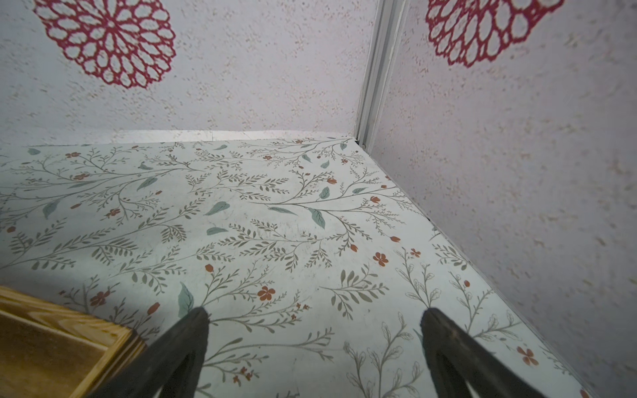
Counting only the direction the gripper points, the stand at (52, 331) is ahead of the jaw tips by 4 cm.
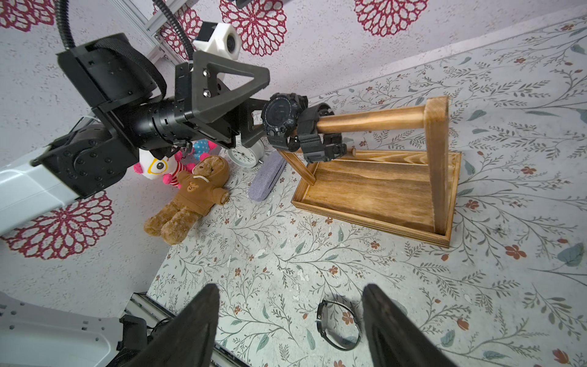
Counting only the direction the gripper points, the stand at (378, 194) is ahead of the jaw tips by 30 cm.
